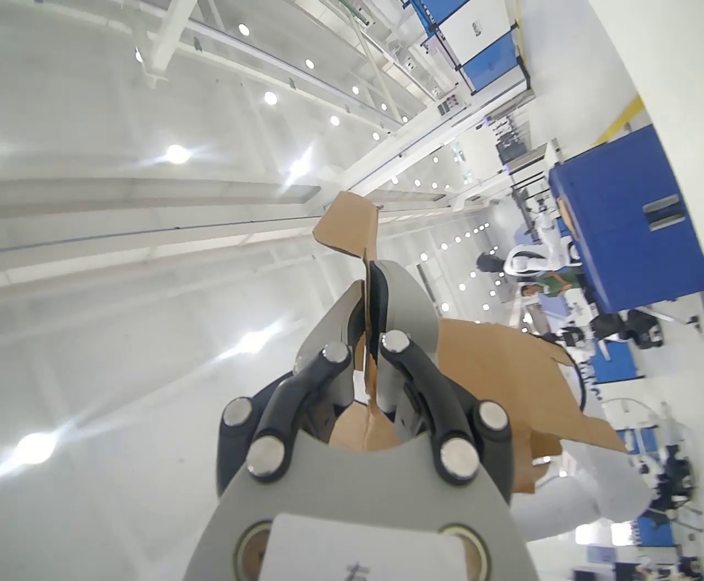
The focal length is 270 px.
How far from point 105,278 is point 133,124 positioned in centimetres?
199.6

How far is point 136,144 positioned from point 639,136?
4.61 metres

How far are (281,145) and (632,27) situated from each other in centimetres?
512.6

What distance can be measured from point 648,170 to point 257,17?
5.84m

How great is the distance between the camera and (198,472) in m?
3.37

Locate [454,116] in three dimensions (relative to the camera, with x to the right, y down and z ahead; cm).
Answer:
(172.4, -306.3, 489.3)

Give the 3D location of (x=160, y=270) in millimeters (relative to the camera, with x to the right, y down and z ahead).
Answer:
(-2838, -141, 3592)

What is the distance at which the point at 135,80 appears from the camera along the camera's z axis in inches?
121.70

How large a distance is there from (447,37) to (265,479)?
549.5 cm

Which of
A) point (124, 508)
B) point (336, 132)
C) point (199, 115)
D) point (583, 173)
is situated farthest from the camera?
point (336, 132)

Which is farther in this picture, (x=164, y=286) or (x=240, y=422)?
(x=164, y=286)

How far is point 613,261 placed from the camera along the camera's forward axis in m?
0.96

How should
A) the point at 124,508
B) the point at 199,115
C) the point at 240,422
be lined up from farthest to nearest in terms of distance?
1. the point at 199,115
2. the point at 124,508
3. the point at 240,422

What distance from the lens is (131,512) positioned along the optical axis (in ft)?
9.29

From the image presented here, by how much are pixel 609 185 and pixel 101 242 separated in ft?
14.74

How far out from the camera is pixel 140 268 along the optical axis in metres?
3.44

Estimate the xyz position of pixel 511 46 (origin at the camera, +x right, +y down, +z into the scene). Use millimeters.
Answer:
(2447, -3847, 4143)

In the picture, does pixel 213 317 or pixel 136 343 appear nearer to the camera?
pixel 136 343

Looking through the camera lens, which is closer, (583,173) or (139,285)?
(583,173)

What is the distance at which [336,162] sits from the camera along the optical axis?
5620mm

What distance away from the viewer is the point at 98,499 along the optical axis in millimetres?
2688

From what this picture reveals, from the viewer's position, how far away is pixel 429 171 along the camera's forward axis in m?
7.19

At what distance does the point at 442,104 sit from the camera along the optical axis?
4.95 meters
